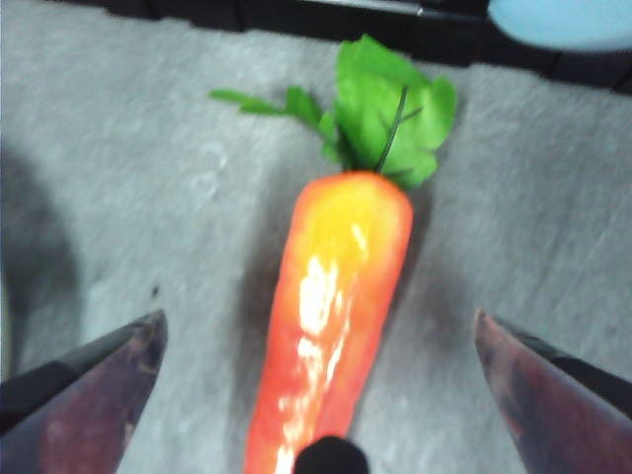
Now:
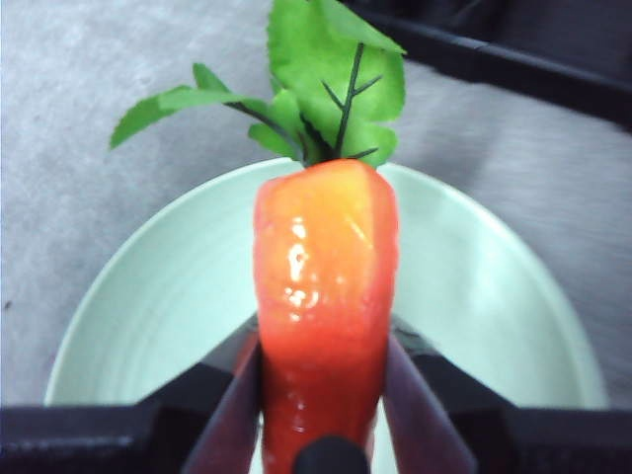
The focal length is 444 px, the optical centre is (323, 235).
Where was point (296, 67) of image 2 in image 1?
moved
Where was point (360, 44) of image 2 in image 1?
moved
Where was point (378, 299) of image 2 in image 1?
moved
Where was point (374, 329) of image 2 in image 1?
moved
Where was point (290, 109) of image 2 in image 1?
moved
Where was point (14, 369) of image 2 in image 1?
out of view
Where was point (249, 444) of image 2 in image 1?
on the gripper
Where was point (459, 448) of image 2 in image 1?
on the gripper
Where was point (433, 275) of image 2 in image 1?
out of view
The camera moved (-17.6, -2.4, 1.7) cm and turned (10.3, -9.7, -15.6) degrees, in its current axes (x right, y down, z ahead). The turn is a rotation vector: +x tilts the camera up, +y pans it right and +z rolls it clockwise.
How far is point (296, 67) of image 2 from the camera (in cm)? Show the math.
Same point in image 1: it moved, so can't triangulate
Depth by eye ≈ 12.1 cm
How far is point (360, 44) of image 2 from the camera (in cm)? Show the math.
Same point in image 1: it moved, so can't triangulate
Depth by eye ≈ 11.9 cm
